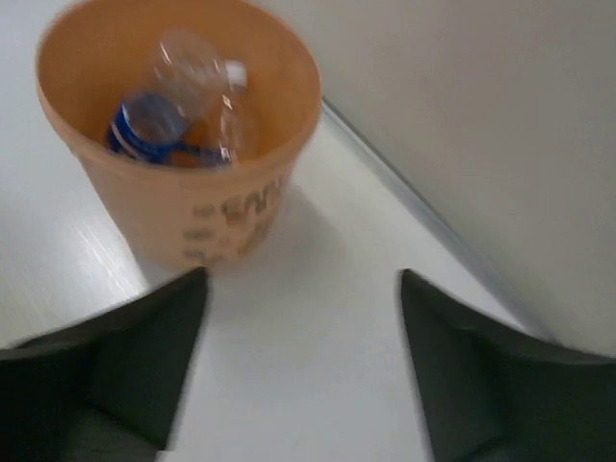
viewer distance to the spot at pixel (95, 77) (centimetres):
36.7
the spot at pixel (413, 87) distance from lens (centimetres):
54.5
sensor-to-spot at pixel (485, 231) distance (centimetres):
58.4
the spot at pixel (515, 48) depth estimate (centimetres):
42.0
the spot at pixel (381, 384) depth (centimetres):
47.2
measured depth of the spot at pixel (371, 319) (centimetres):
50.9
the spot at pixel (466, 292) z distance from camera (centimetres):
56.4
